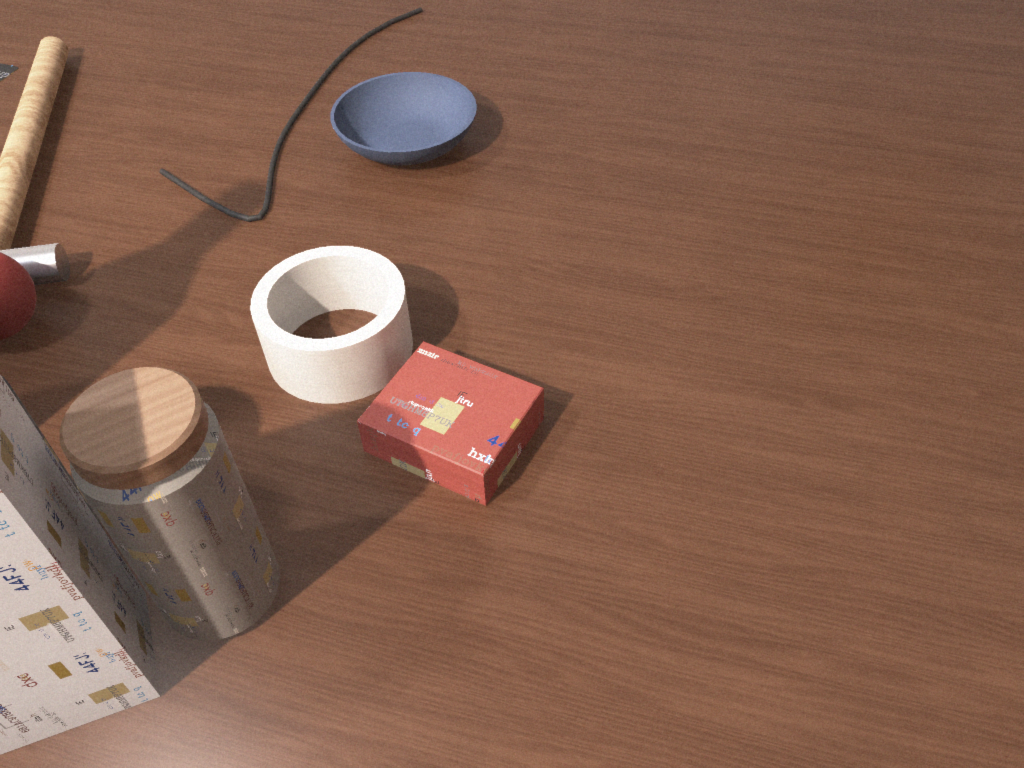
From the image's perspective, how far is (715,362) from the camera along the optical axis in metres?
0.587

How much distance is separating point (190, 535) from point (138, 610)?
92 mm

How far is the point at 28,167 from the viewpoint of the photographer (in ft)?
2.376

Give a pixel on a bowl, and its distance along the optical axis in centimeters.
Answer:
(404,117), 77.8 centimeters

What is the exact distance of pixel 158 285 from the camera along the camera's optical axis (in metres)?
0.651

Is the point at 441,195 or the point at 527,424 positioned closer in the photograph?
the point at 527,424

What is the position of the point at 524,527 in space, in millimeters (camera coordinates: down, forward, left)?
(80, 508, -7)

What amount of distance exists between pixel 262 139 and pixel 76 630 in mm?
495

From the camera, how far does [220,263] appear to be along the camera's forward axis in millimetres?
665

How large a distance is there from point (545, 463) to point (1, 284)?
1.206ft

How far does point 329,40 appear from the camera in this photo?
0.880m

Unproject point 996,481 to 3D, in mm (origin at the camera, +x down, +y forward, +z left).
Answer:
(56, 520, -277)

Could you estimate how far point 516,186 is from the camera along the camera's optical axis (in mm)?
717

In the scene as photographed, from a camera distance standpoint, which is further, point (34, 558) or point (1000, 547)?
point (1000, 547)

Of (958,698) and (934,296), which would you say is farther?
(934,296)

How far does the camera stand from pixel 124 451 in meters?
0.363

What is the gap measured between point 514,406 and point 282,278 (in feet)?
0.585

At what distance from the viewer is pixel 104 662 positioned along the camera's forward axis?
1.347 feet

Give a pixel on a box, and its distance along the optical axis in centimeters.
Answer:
(452, 421), 52.1 centimeters
